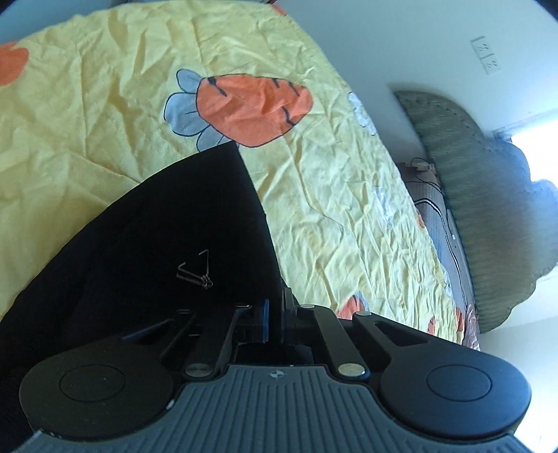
Question: I'm wondering how far the surface at (150, 153) is from the surface at (152, 94).
Answer: Around 5.5 cm, point to point.

Question: Give me the depth of the surface at (307, 148).
Answer: 29.9 cm from the camera.

Question: What's the distance from my viewpoint to the black pants near (157, 227)?
Answer: Roughly 15.0 cm.

Question: What's the distance from my viewpoint to the yellow carrot-print bed sheet near (331, 194)?
Answer: I'd estimate 31.7 cm.

Question: At what distance from the camera does the surface at (72, 118) appear?
Answer: Maybe 12.2 cm.

Question: closer to camera: the surface at (150, 153) or the surface at (459, 170)?
Answer: The surface at (150, 153) is closer to the camera.

Question: Out of the surface at (468, 274) and the surface at (219, 38), which is closer in?
Answer: The surface at (219, 38) is the nearer one.

Question: Depth of the surface at (152, 94) from the viewer?
Answer: Around 16.8 cm.

